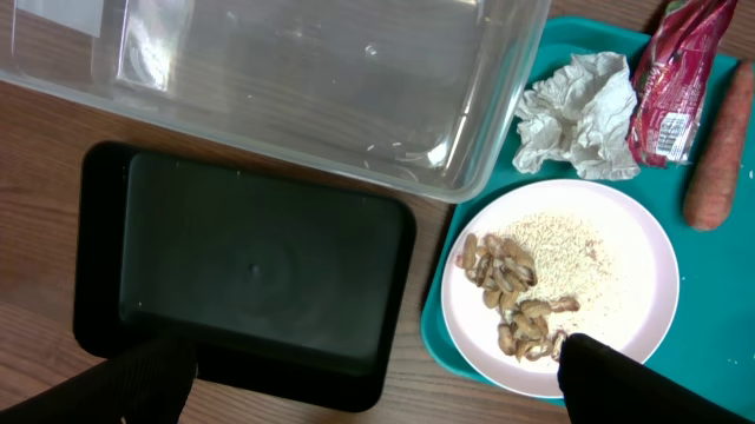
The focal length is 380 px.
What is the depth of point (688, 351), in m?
0.329
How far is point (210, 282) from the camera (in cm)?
35.1
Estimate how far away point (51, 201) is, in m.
0.350
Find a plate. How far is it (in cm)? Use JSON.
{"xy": [632, 234], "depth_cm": 30.5}
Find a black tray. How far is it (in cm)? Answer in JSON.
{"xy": [248, 263], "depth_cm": 34.6}
